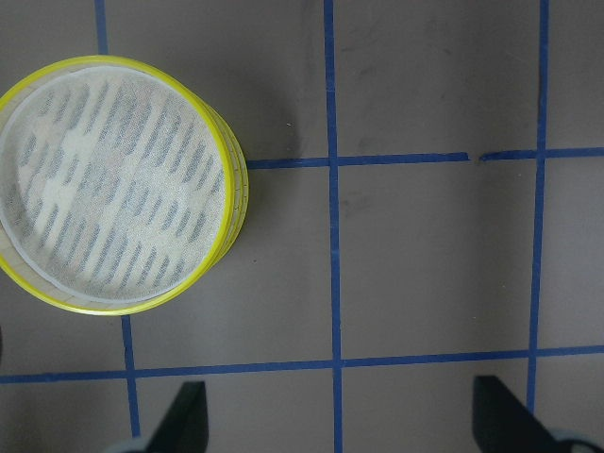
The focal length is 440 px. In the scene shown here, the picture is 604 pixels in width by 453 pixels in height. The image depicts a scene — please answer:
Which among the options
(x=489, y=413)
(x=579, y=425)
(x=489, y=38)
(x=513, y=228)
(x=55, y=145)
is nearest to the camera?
(x=489, y=413)

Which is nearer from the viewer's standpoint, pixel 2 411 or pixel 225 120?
pixel 225 120

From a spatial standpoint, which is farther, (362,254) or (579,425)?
(579,425)

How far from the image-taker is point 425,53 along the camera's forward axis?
0.473 m

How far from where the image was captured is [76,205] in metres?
0.397

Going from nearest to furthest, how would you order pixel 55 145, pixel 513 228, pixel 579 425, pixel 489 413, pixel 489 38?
pixel 489 413, pixel 55 145, pixel 489 38, pixel 513 228, pixel 579 425

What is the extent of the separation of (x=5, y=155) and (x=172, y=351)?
269 mm

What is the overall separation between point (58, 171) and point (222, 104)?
0.574 ft

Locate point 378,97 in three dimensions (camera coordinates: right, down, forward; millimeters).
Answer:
(78, -138, 477)

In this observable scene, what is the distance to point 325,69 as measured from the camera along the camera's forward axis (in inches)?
18.57

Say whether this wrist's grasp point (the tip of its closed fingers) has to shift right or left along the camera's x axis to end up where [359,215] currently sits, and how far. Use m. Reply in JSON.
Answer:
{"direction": "right", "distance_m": 0.048}

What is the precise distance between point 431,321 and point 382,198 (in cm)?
15.8

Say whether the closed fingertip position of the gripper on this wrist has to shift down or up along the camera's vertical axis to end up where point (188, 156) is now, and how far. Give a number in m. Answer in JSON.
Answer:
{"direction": "up", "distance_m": 0.121}

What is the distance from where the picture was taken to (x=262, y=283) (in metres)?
0.503

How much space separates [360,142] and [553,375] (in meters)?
0.370

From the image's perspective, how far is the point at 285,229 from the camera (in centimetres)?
49.5

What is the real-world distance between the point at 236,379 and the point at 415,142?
34.6 cm

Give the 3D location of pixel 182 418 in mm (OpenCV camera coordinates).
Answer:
(-34, 54, 120)

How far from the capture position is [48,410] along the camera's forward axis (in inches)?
20.29

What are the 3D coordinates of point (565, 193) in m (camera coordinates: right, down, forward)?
(0.296, -0.034, 0.499)

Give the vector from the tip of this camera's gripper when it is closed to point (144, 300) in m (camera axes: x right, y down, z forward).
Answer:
(-0.158, 0.010, 0.235)

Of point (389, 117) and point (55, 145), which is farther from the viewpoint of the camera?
point (389, 117)

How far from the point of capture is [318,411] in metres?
0.527

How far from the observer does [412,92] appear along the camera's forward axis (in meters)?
0.478

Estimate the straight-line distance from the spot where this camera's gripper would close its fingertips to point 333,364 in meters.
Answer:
0.376

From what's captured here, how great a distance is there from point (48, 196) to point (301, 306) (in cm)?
28.2

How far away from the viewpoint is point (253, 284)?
0.502 m
